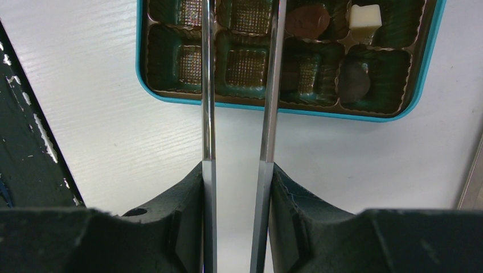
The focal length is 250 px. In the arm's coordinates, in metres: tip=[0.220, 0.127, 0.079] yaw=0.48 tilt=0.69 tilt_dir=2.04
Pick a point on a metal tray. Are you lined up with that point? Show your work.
Metal tray: at (393, 54)
Going straight down, the gripper lands at: (238, 139)
Offset right in the image: about 0.104 m
Offset up in the image: about 0.069 m
Image right, in the arm's axes = (cos(yaw), sin(yaw)) = (cos(0.48), sin(0.48)) = (0.887, 0.462)
Image up, in the arm's axes = (-sin(yaw), cos(yaw)) = (-0.462, 0.887)
Move = offset right * image right + offset up * image up = 0.104 * (0.887, 0.462) + 0.069 * (-0.462, 0.887) = (0.060, 0.109) m
New position = tip + move = (0.220, 0.127) + (0.060, 0.109) = (0.280, 0.236) m
Length of the move = sqrt(0.060^2 + 0.109^2) = 0.124 m
Lined up (within 0.02 m)? 0.124 >= 0.02, so no
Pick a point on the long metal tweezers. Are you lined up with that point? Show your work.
Long metal tweezers: at (267, 167)
Going straight down, the gripper lands at: (238, 139)
Offset right in the image: about 0.015 m
Offset up in the image: about 0.009 m, ignoring height (the point only appears below the landing spot because of the viewpoint)
Image right, in the arm's axes = (cos(yaw), sin(yaw)) = (cos(0.48), sin(0.48)) = (0.887, 0.462)
Image up, in the arm's axes = (-sin(yaw), cos(yaw)) = (-0.462, 0.887)
Move = offset right * image right + offset up * image up = 0.015 * (0.887, 0.462) + 0.009 * (-0.462, 0.887) = (0.009, 0.015) m
New position = tip + move = (0.220, 0.127) + (0.009, 0.015) = (0.229, 0.142) m
Length of the move = sqrt(0.009^2 + 0.015^2) = 0.017 m
Lined up (within 0.02 m)? 0.017 < 0.02, so yes
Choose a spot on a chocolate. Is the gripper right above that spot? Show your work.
Chocolate: at (354, 82)
Going straight down, the gripper lands at: (238, 139)
Offset right in the image: about 0.085 m
Offset up in the image: about 0.050 m
Image right, in the arm's axes = (cos(yaw), sin(yaw)) = (cos(0.48), sin(0.48)) = (0.887, 0.462)
Image up, in the arm's axes = (-sin(yaw), cos(yaw)) = (-0.462, 0.887)
Move = offset right * image right + offset up * image up = 0.085 * (0.887, 0.462) + 0.050 * (-0.462, 0.887) = (0.052, 0.084) m
New position = tip + move = (0.220, 0.127) + (0.052, 0.084) = (0.272, 0.211) m
Length of the move = sqrt(0.052^2 + 0.084^2) = 0.099 m
Lined up (within 0.02 m)? 0.099 >= 0.02, so no
